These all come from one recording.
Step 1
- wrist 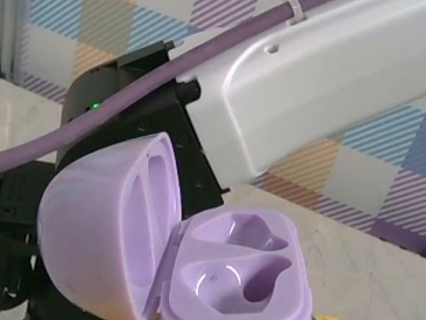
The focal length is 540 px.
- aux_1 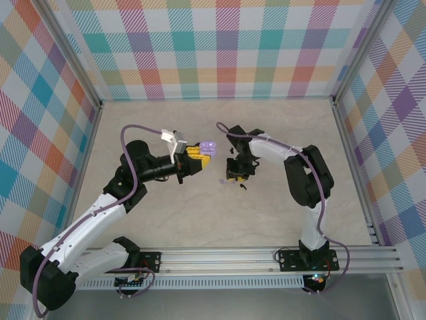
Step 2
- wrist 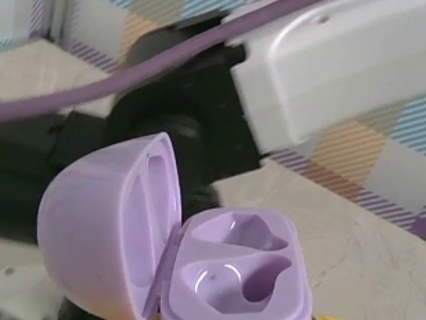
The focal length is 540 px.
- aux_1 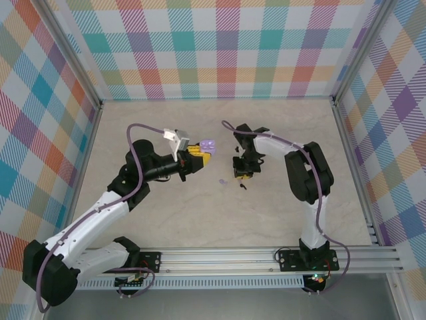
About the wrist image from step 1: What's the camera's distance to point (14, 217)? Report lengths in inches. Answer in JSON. {"value_in": 9.6}
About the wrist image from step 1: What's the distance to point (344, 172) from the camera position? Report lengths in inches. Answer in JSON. {"value_in": 30.7}
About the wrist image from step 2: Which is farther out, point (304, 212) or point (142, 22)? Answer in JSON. {"value": "point (142, 22)"}
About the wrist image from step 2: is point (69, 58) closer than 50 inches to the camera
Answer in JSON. {"value": true}
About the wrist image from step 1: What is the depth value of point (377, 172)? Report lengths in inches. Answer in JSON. {"value_in": 30.0}
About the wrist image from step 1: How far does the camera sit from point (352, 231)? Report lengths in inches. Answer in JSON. {"value_in": 28.3}
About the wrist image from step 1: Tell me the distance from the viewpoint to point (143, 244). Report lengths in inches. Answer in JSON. {"value_in": 3.0}
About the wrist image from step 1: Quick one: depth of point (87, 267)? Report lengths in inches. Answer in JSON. {"value_in": 2.8}
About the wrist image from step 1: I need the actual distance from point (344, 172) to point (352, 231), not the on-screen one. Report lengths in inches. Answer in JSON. {"value_in": 3.9}
